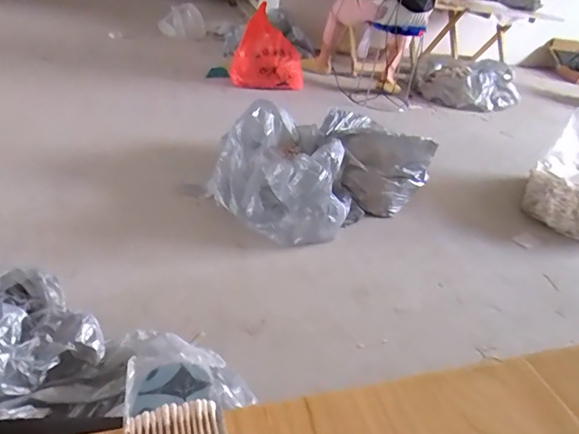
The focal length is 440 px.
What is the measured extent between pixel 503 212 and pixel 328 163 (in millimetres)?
762

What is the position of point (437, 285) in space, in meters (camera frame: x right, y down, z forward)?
(0.412, 0.192, 1.239)

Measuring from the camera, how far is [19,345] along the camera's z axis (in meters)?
0.795

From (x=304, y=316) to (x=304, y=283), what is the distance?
9.5 centimetres

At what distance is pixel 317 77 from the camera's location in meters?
2.761

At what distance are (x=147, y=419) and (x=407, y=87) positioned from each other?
2709 mm

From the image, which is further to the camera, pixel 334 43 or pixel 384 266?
pixel 334 43

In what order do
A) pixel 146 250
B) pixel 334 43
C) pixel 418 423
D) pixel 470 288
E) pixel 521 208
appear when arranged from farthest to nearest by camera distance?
pixel 334 43 > pixel 521 208 > pixel 146 250 > pixel 470 288 > pixel 418 423

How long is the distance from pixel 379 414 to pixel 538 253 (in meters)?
1.287

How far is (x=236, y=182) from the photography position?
140.9 centimetres

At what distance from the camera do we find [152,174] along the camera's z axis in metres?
1.647

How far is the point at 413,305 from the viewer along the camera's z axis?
1.183 meters

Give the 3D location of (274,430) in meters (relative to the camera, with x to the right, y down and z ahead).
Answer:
(-0.010, 0.143, 0.298)

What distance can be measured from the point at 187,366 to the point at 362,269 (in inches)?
38.39

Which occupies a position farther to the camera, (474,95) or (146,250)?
(474,95)

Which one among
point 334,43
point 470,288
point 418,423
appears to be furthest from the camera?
point 334,43

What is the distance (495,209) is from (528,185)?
0.476 ft

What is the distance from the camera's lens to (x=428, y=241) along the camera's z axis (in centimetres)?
140.7

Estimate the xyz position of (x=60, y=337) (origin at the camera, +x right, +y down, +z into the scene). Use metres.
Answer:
(-0.427, 0.225, 0.828)

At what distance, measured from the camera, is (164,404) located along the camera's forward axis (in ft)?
0.984

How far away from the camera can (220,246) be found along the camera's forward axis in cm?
135.0

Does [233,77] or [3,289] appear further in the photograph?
[233,77]

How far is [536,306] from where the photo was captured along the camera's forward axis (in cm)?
117.2
